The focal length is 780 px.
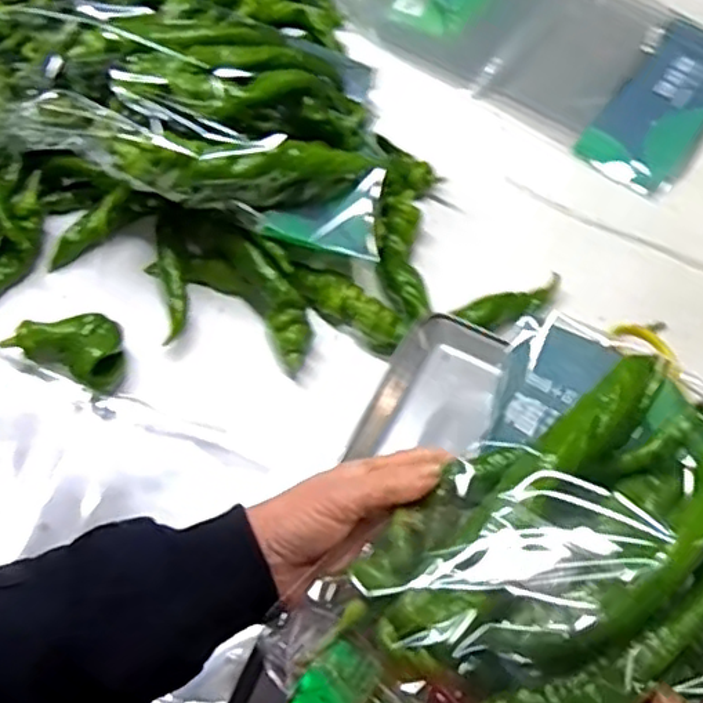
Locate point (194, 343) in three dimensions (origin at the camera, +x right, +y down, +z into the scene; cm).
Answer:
(-15.4, -0.7, 76.0)

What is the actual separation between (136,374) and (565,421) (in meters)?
0.450

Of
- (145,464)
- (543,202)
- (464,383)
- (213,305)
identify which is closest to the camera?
(464,383)

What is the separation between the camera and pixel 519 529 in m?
0.378

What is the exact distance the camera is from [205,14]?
74.8 cm

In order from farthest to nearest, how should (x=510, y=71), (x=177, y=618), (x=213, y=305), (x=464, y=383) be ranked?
(x=510, y=71) → (x=213, y=305) → (x=464, y=383) → (x=177, y=618)

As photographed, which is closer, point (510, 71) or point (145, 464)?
point (145, 464)

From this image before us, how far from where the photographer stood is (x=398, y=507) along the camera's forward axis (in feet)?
1.376

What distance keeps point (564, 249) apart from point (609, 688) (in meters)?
0.557

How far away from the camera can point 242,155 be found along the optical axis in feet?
2.213

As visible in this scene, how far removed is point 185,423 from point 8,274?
244 millimetres

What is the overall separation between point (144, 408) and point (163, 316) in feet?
0.336

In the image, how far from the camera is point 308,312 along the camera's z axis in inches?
29.11

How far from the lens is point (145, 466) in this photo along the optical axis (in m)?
0.690

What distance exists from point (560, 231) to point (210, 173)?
1.259ft

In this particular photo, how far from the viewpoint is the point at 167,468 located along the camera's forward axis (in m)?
0.690

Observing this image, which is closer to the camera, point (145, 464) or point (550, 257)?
point (145, 464)

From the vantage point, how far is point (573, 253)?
83.3cm

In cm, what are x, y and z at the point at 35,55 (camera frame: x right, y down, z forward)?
(-31.3, -29.1, 78.7)

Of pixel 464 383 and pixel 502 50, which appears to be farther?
pixel 502 50

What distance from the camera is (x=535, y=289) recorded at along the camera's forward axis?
80.3cm

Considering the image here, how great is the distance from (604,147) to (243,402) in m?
0.514

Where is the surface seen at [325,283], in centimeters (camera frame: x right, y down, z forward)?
(-2.6, -6.4, 75.6)
